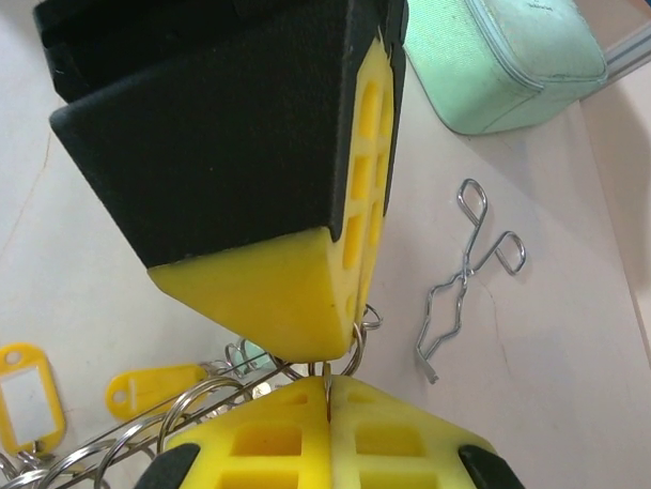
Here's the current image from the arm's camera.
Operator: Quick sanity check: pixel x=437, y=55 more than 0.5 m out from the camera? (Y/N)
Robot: N
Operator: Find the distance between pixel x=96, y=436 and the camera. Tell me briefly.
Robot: Pixel x=96, y=436 sits about 0.186 m away.
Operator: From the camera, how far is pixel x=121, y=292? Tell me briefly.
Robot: Roughly 0.212 m from the viewpoint.
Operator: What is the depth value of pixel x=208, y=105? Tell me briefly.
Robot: It's about 0.061 m away.
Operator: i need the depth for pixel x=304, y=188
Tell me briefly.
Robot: It's roughly 0.060 m from the lens.
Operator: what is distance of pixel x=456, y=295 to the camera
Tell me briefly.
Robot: Maybe 0.354 m.
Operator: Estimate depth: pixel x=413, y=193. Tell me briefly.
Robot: Depth: 0.367 m.
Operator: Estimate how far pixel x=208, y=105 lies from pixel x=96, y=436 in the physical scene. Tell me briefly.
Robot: That's roughly 0.185 m.
